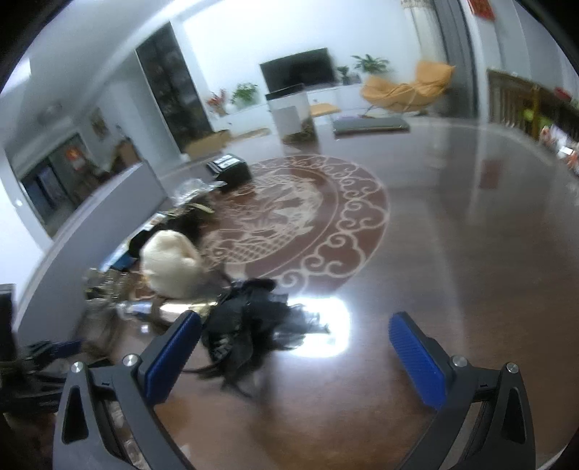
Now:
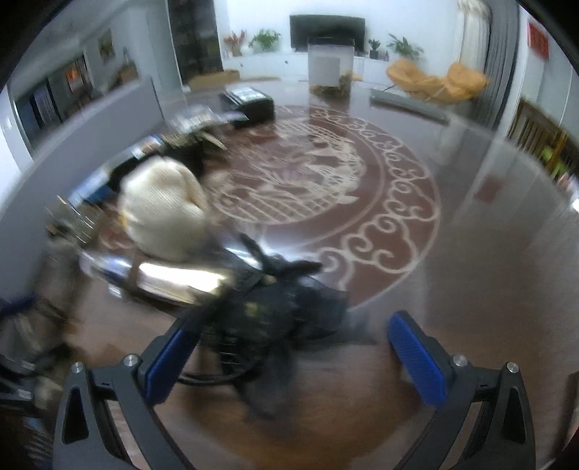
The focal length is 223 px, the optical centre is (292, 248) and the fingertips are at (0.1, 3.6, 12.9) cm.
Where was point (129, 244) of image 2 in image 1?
[151, 294]
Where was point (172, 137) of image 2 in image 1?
[172, 210]
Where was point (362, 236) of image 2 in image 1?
[316, 255]
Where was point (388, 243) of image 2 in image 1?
[338, 255]
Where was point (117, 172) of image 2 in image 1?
[136, 245]
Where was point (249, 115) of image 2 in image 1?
[228, 181]
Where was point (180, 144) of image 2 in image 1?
[178, 215]
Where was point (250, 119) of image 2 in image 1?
[230, 183]
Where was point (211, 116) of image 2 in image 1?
[198, 187]
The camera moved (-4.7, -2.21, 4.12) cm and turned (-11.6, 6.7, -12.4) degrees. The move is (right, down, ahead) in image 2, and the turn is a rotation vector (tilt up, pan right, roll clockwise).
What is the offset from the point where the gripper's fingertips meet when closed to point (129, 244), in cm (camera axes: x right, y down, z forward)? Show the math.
Same point in image 1: (151, 294)
Lens distortion: too large to triangulate
Depth ≈ 15.2 cm
Right of the camera ≈ -13.9 cm
Down from the camera ≈ -0.4 cm
Offset = (right, down, depth) − fingertips = (-13.9, -0.4, 15.2) − (0.1, 3.6, 12.9) = (-14.0, -4.0, 2.3) cm
Would closing now pinch that exact spot? no
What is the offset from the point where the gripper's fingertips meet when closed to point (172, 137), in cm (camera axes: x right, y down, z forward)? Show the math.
Same point in image 1: (172, 210)
Lens distortion: too large to triangulate
Depth ≈ 18.8 cm
Right of the camera ≈ -12.5 cm
Down from the camera ≈ -11.6 cm
Offset = (right, down, depth) − fingertips = (-12.5, -11.6, 18.8) − (0.1, 3.6, 12.9) = (-12.6, -15.2, 5.9) cm
Would closing now pinch that exact spot? no
